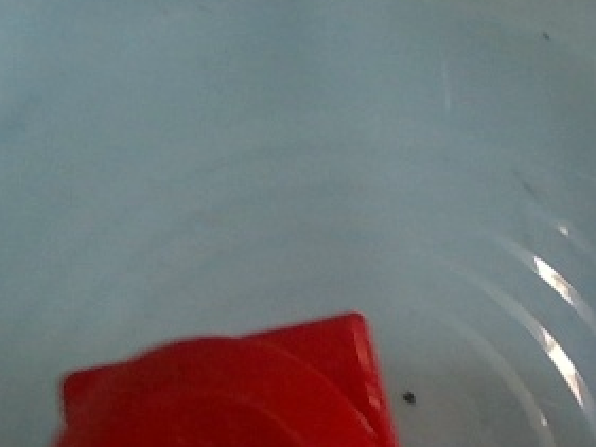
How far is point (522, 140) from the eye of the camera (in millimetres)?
125

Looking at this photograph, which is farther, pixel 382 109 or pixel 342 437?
pixel 382 109

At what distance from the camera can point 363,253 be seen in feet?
0.398

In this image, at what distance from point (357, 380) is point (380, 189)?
0.135 feet

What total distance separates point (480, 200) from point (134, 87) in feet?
0.180

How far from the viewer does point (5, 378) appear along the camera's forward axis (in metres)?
0.118

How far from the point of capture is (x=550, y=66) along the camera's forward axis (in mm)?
128

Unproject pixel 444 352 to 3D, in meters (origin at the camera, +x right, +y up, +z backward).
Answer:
(0.019, -0.017, -0.116)

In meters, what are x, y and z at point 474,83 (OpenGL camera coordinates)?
(0.026, 0.021, -0.128)

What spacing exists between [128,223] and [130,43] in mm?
30

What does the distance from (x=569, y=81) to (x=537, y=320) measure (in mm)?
37

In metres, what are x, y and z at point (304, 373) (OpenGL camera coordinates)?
(0.001, -0.013, -0.077)

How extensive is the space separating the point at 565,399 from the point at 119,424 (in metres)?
0.062

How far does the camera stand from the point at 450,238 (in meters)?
0.121

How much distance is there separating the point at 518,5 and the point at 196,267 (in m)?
0.063

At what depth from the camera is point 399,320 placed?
0.387 feet

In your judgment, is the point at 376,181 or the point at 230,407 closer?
the point at 230,407

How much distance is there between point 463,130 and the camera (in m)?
0.126

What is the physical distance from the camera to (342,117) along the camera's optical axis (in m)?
0.128

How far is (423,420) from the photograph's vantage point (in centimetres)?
11.4

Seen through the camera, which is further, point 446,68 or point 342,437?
point 446,68
